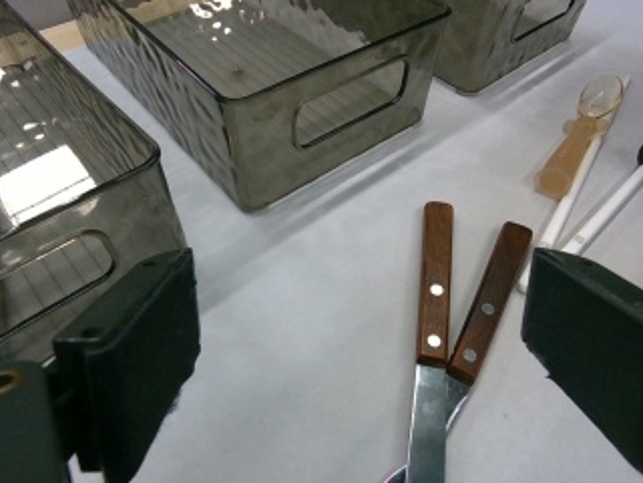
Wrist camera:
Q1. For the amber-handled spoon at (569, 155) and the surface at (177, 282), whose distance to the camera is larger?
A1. The amber-handled spoon at (569, 155).

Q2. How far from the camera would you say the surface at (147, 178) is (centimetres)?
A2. 17.1 cm.

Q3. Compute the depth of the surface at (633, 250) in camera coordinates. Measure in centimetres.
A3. 23.9 cm.

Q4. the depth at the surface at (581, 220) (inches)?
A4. 10.0 in.

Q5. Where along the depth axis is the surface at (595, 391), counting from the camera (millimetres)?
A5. 77 mm.

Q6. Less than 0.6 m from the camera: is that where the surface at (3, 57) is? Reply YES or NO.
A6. YES.

